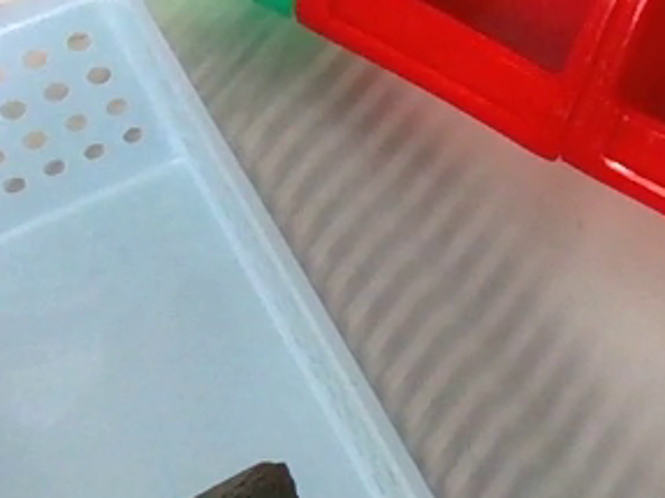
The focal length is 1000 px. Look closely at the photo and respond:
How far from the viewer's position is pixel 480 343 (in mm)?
362

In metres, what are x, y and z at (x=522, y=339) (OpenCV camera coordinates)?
(0.069, 0.032, 0.360)

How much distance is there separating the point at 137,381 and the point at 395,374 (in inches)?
3.50

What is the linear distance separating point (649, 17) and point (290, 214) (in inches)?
6.05

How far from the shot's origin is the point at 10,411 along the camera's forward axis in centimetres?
37.5

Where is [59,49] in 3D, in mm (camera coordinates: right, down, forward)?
(-84, -63, 363)

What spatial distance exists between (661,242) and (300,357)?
0.468ft

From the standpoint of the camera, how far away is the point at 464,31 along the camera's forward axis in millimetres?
376

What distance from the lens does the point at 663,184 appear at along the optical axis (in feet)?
1.117

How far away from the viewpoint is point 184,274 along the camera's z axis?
0.392 meters

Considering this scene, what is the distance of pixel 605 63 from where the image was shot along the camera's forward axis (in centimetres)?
34.3

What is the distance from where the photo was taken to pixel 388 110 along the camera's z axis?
42.1cm

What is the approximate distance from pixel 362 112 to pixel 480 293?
9.5 centimetres

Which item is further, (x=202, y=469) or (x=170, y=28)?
(x=170, y=28)

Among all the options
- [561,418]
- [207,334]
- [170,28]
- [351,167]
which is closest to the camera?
[561,418]

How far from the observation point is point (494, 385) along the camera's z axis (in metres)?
0.353

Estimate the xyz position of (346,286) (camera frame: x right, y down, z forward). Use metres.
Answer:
(0.006, 0.014, 0.383)

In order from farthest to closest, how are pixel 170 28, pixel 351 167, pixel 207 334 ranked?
1. pixel 170 28
2. pixel 351 167
3. pixel 207 334

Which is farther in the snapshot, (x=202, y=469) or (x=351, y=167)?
(x=351, y=167)

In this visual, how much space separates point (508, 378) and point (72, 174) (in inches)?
6.90

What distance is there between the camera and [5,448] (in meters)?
0.369

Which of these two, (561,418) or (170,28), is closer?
(561,418)

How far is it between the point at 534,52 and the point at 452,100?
0.058 metres
